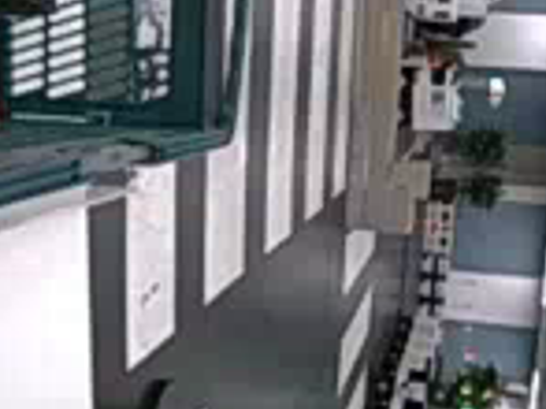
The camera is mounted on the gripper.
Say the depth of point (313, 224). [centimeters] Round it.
Approximately 546 cm.
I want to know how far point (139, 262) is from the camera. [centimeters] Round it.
I'd say 268 cm.
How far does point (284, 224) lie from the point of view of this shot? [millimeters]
It's roughly 4568 mm from the lens.
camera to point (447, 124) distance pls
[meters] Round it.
I'd estimate 9.51 m.
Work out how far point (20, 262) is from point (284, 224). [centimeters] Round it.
399 cm
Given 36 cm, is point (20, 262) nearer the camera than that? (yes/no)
No
